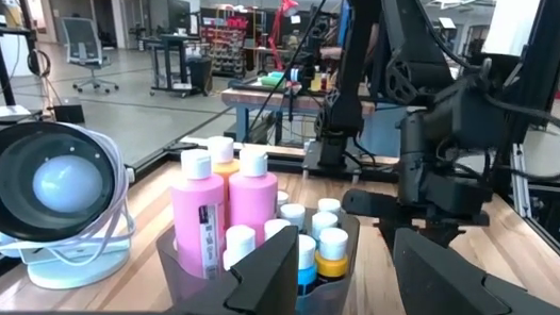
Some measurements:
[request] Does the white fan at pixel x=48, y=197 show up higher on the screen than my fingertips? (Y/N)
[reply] Y
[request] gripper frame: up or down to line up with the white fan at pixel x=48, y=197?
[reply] down
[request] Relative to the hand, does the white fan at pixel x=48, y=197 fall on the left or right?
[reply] left
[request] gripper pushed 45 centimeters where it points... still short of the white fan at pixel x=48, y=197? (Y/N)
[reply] N
